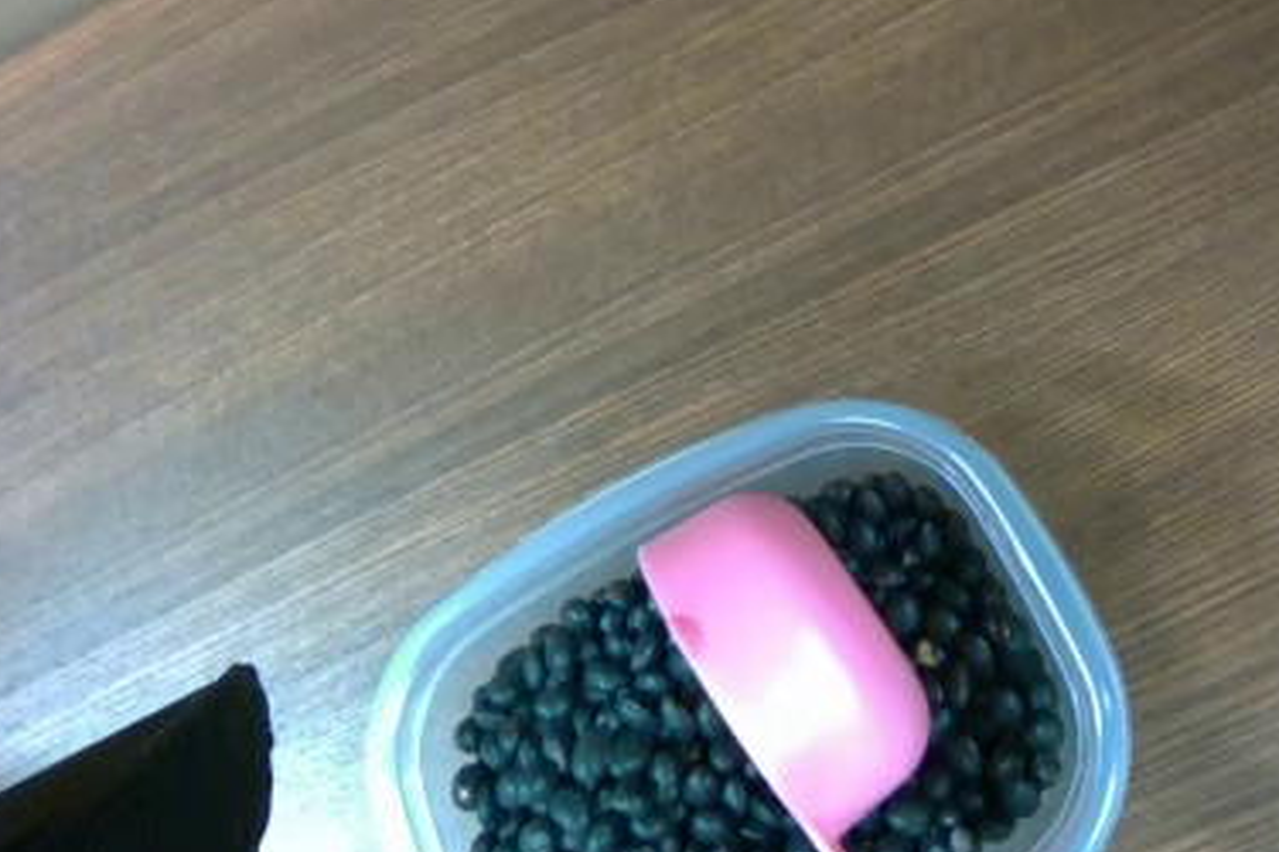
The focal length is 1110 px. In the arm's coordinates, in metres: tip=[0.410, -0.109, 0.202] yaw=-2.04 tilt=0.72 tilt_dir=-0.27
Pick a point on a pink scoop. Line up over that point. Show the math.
Pink scoop: at (806, 676)
Spot straight below the gripper: (925, 691)
Gap right in the image ~ -0.021 m
Gap up in the image ~ 0.003 m
Image right, in the arm's axes = (cos(yaw), sin(yaw)) = (cos(-2.04), sin(-2.04)) = (-0.452, -0.892)
Image up, in the arm's axes = (-sin(yaw), cos(yaw)) = (0.892, -0.452)
Move = gap right * image right + gap up * image up = -0.021 * (-0.452, -0.892) + 0.003 * (0.892, -0.452) = (0.012, 0.017) m
New position = tip + move = (0.410, -0.109) + (0.012, 0.017) = (0.422, -0.092) m
Distance to move = sqrt(0.012**2 + 0.017**2) = 0.021 m
Already lined up (within 0.02 m)? 0.021 >= 0.02, so no
